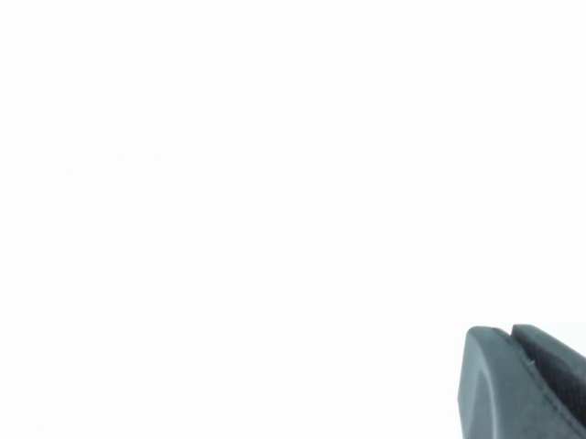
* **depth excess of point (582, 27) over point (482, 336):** 28 cm
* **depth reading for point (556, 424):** 8 cm
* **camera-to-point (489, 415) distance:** 9 cm
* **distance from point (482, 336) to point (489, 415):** 2 cm
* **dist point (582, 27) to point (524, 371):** 38 cm
